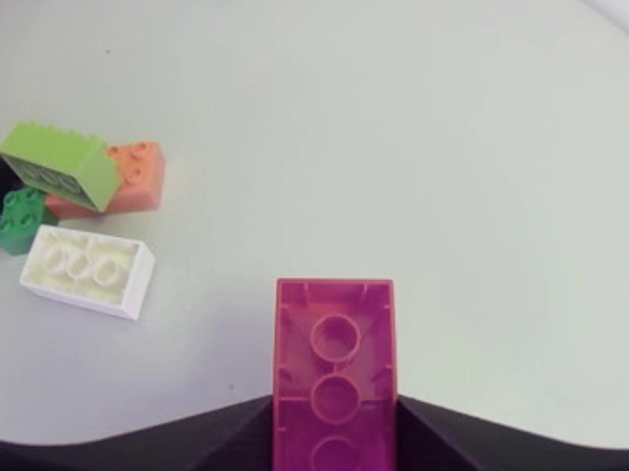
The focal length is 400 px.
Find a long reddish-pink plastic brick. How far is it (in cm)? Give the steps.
Pixel: (332, 362)
Endpoints: (271, 398), (396, 398)
Apparent size = 396 − 271 = 125 px
Physical size ≈ 3.4 cm
Depth = focal length × physical size / apparent size = 400 × 3.4 / 125 = 10.9 cm
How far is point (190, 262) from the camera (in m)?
0.182
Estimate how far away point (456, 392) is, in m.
0.178
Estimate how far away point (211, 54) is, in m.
0.229
